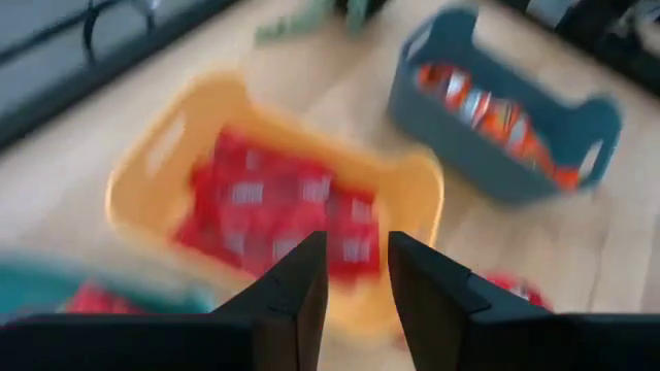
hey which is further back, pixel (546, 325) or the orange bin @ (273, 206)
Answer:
the orange bin @ (273, 206)
